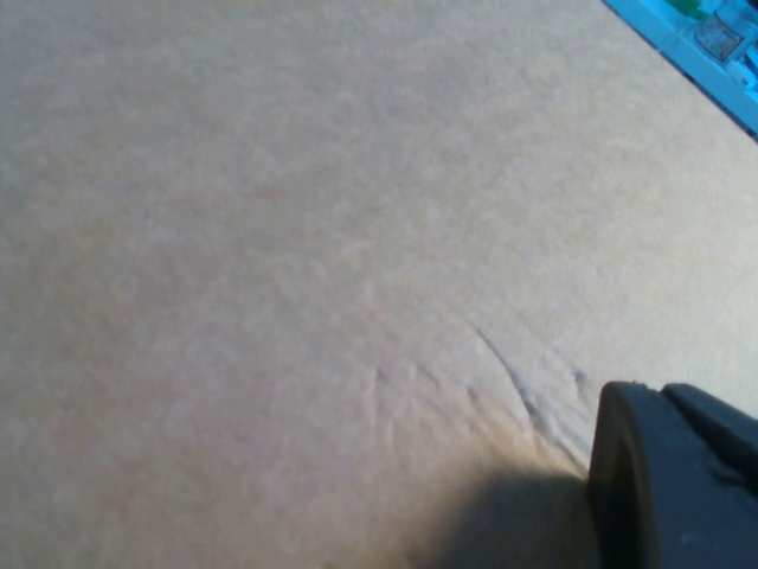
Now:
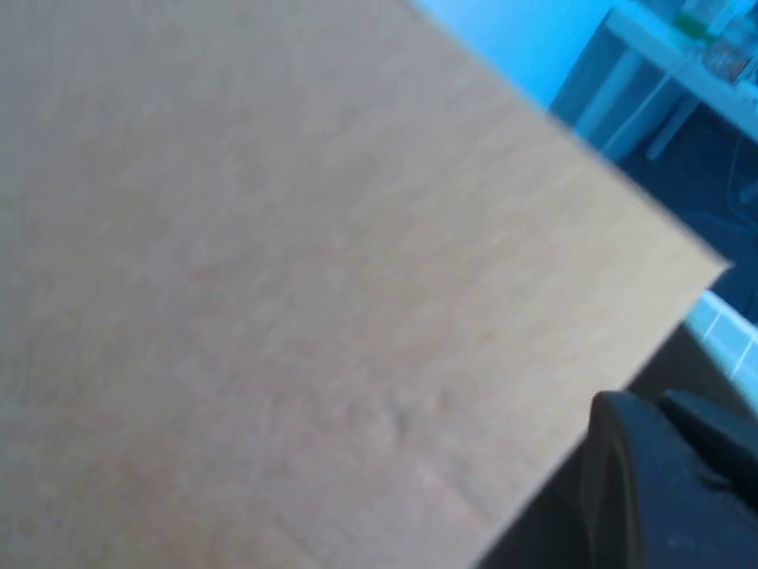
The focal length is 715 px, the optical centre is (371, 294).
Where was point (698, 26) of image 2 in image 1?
[689, 3]
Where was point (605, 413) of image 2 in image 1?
on the gripper
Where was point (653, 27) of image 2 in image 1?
out of view
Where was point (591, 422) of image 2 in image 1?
on the gripper
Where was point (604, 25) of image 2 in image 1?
out of view
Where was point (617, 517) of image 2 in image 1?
on the gripper
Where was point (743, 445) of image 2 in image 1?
on the gripper
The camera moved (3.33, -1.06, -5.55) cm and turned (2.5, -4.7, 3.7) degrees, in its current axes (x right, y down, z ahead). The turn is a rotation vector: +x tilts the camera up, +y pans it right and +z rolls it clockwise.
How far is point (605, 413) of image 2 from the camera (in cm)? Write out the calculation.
Match in image 1: it moves with the camera, so can't triangulate
Depth by eye ≈ 10.9 cm
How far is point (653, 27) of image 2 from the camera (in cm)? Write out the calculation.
Match in image 1: out of view, so can't triangulate
Depth by eye ≈ 105.0 cm
